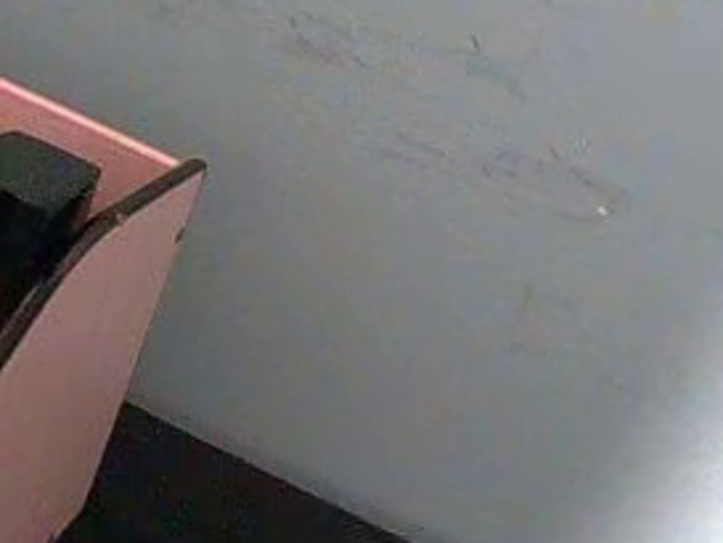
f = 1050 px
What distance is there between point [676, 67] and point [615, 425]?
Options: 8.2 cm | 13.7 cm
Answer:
13.7 cm
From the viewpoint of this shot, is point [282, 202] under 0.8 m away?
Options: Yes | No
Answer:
Yes
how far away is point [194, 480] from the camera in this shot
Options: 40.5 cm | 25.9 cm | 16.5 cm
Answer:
40.5 cm
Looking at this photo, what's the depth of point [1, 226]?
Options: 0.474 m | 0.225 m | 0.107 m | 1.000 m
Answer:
0.225 m
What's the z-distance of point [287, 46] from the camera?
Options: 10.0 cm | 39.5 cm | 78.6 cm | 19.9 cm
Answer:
39.5 cm
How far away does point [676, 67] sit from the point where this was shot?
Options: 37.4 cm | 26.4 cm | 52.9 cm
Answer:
37.4 cm
